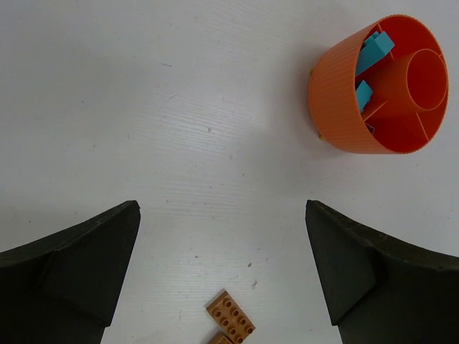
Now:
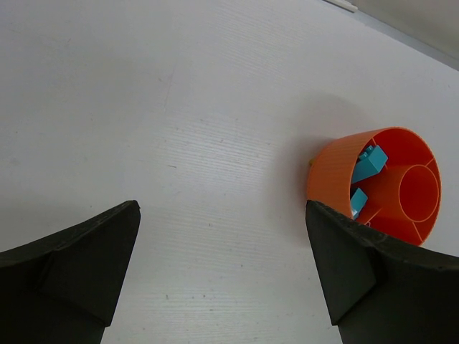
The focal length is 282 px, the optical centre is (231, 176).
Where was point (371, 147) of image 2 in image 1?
[376, 32]
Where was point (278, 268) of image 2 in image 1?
[282, 179]
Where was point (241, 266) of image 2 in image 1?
[243, 175]
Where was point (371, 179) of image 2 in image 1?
[377, 68]
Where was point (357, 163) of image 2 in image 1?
[361, 50]
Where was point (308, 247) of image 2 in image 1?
[312, 159]
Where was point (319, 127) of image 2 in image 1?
[319, 33]
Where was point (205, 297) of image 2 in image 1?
[208, 205]
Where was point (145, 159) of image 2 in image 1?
[137, 56]
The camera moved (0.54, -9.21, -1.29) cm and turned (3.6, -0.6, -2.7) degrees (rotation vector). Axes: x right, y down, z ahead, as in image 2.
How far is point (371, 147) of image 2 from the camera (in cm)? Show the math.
In image 1: (376, 32)
Lens distortion: small
Without the rotation = (376, 32) rotated by (-3.6, 0.6, 2.7) degrees = (382, 60)
Parallax in y = 60 - 147 = -87 px
Pixels from centre = 60 - 176 = -116 px
Depth = (focal length * move down - pixels from centre * move ahead) / parallax = (282 * (-9.21) - (-116) * (-1.29)) / (-87) = (-2597.22 - 149.64) / (-87) = -2746.86 / (-87) = 31.6 cm
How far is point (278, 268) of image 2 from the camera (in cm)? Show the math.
In image 1: (282, 179)
Lens distortion: small
Without the rotation = (282, 179) rotated by (-3.6, 0.6, 2.7) degrees = (285, 199)
Parallax in y = 199 - 268 = -69 px
Pixels from centre = 199 - 176 = 23 px
Depth = (focal length * move down - pixels from centre * move ahead) / parallax = (282 * (-9.21) - 23 * (-1.29)) / (-69) = (-2597.22 - (-29.67)) / (-69) = -2567.55 / (-69) = 37.2 cm
